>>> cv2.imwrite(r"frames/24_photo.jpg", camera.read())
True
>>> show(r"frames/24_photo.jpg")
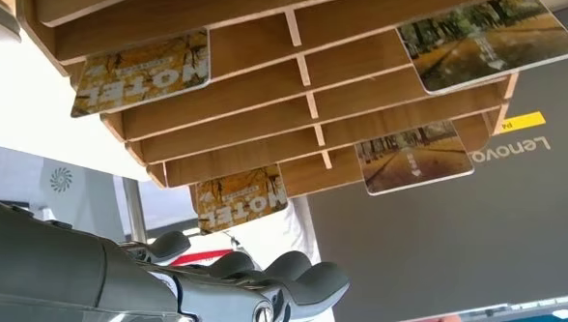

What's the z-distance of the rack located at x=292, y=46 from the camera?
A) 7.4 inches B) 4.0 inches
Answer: A)
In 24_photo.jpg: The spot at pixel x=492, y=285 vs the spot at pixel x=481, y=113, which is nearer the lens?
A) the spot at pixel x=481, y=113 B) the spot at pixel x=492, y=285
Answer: A)
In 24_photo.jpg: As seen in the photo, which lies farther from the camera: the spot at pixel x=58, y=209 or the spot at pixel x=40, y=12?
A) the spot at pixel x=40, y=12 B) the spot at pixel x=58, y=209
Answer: B)
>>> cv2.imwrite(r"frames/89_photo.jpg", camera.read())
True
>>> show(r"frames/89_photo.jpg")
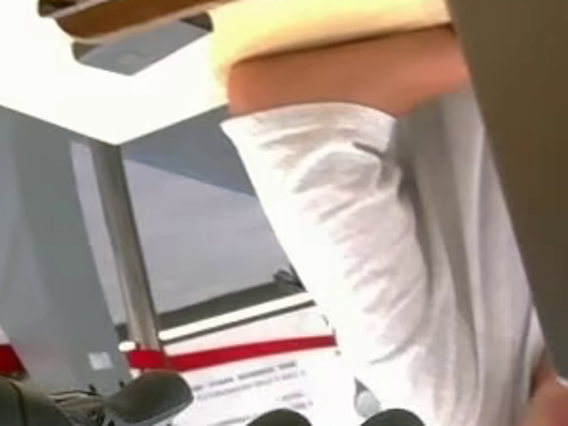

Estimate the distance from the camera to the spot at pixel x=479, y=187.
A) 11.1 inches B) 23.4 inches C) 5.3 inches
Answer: B)
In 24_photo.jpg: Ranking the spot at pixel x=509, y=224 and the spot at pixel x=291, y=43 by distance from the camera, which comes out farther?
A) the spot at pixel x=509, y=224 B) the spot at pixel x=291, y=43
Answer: A)
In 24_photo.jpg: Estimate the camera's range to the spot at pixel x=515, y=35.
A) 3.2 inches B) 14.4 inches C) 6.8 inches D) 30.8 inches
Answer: C)
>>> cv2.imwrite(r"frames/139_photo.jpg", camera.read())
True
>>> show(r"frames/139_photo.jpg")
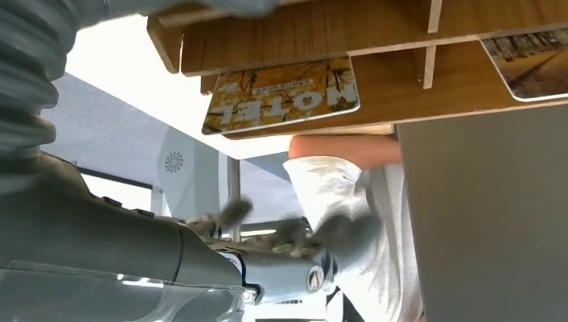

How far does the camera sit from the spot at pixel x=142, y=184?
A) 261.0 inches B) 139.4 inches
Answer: B)
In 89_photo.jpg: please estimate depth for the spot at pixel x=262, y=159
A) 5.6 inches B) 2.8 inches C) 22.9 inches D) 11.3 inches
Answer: C)
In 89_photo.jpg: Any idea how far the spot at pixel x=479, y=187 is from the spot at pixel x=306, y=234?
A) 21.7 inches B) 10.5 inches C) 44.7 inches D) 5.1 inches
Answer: D)
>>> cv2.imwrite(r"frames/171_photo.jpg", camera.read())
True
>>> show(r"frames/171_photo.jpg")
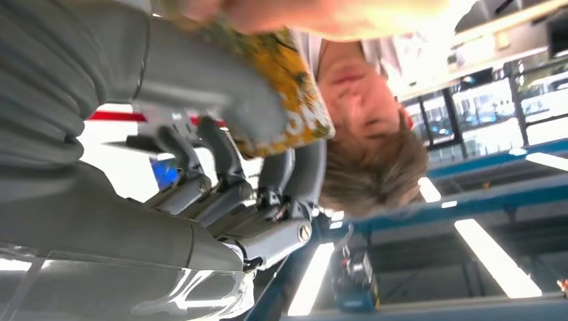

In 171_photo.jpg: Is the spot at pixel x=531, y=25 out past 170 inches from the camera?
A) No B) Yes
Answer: A)
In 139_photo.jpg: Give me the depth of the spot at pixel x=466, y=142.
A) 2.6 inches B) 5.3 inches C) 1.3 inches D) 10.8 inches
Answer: D)
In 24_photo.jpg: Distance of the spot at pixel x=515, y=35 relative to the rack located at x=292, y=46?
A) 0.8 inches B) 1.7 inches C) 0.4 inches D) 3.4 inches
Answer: D)
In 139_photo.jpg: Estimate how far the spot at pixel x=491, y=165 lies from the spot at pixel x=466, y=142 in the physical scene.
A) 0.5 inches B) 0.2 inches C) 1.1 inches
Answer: C)
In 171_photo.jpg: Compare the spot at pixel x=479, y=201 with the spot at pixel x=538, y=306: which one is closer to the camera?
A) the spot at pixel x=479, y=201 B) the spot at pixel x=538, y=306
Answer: B)
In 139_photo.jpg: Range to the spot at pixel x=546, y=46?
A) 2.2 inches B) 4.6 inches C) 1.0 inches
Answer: B)
